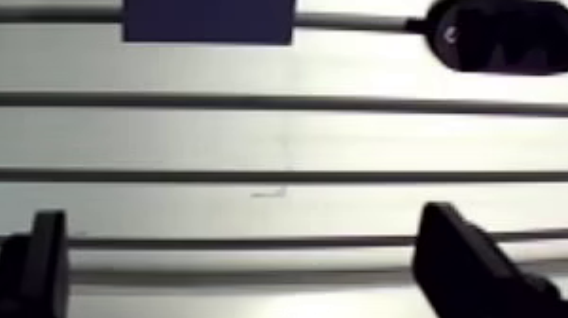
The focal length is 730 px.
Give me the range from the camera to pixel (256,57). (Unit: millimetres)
Pixel (256,57) sits about 396 millimetres away.
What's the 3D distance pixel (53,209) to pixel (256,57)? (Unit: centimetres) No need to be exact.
15 centimetres or so.
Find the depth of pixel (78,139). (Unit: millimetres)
It's 400 millimetres away.
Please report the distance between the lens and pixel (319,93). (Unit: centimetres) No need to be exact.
Depth: 42 centimetres.
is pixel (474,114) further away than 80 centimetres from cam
no
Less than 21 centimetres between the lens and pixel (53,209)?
no
